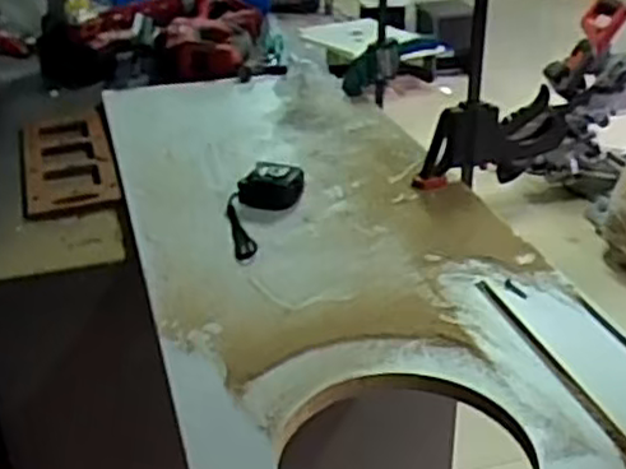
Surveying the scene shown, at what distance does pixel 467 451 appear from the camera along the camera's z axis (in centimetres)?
158.3

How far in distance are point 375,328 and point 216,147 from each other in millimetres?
425

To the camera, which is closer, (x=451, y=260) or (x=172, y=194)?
(x=451, y=260)

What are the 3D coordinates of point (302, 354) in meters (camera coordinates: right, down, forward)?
(-0.008, 0.099, 0.679)

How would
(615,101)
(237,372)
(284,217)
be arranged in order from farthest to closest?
(615,101) > (284,217) > (237,372)

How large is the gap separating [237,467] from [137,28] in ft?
3.142

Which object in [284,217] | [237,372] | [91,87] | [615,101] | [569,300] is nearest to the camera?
[237,372]

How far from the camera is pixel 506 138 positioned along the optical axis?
38.11 inches

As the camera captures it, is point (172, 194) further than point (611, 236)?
No

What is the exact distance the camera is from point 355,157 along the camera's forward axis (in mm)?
1011

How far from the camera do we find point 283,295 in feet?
2.499

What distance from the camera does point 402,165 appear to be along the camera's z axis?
39.75 inches

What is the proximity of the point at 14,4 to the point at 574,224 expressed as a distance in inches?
61.66

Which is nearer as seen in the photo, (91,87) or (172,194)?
(172,194)

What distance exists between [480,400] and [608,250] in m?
1.643

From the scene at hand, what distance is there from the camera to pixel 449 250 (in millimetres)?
846

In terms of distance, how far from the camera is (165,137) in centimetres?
105.5

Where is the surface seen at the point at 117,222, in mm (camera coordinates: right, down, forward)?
(-213, -13, 906)

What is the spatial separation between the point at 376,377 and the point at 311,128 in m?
0.517

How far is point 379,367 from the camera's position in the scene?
2.200 ft

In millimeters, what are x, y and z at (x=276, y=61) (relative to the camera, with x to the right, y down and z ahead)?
(-60, -281, 1348)

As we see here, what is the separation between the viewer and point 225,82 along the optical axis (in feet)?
4.096

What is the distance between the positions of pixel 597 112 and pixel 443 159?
1.627 metres
